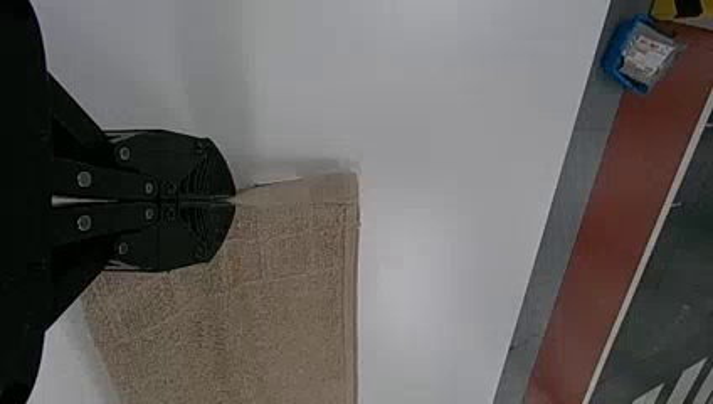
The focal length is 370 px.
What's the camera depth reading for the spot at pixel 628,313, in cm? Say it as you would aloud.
two hundred sixty-seven centimetres
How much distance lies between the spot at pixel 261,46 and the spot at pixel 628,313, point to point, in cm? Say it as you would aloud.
three hundred thirty-four centimetres
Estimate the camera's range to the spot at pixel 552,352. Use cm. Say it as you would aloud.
two hundred thirty-two centimetres
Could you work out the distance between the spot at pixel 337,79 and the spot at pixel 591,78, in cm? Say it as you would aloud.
one hundred seventy centimetres
